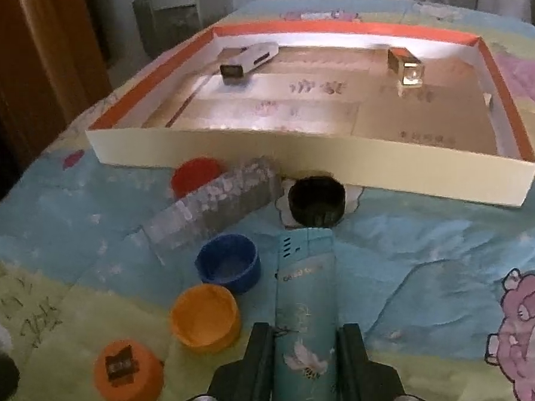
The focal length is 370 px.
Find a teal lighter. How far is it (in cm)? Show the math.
Pixel: (305, 325)
Edge pixels: (275, 330), (336, 332)
Size in pixels = √((336 − 275)² + (332 − 330)²) = 61 px
Actual size ≈ 2.0 cm
Depth = focal length × actual size / size in pixels = 370 × 2.0 / 61 = 12.1 cm
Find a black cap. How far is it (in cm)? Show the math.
Pixel: (316, 200)
Edge pixels: (288, 204), (346, 198)
Size in pixels = √((346 − 288)² + (204 − 198)²) = 58 px
Actual size ≈ 3.1 cm
Depth = focal length × actual size / size in pixels = 370 × 3.1 / 58 = 19.8 cm
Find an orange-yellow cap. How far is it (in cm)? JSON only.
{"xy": [204, 317], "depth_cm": 15.3}
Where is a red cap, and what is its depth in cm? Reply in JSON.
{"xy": [195, 176], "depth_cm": 21.6}
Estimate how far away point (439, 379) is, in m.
0.13
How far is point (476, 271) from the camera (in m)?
0.17
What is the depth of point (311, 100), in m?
0.28
